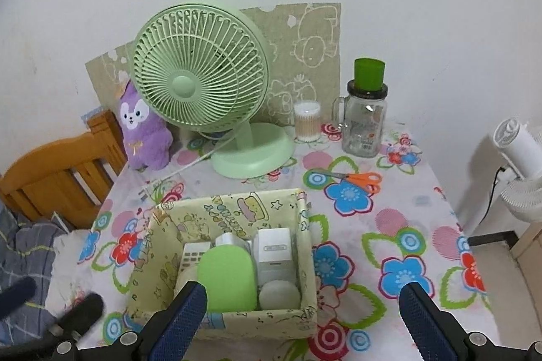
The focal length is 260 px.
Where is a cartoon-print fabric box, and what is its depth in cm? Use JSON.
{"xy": [201, 219], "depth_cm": 32.1}
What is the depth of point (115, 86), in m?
0.438
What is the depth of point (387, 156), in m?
0.487
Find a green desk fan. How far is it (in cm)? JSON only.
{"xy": [201, 68], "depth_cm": 26.1}
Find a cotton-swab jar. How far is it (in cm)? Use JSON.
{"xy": [307, 112], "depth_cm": 47.8}
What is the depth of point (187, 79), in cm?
27.2
